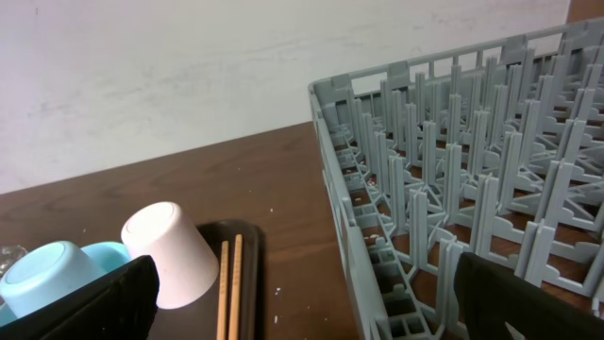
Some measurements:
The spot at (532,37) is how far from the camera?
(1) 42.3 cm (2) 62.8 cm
(1)
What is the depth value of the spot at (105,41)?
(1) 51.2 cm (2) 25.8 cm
(1)
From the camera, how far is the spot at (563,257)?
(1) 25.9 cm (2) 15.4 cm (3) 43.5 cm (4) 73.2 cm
(1)
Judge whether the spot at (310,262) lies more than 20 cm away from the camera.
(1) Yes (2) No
(1)
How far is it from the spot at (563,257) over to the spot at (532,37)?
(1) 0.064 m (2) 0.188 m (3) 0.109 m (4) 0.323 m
(4)
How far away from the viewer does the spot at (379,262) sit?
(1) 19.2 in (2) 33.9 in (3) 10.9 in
(3)
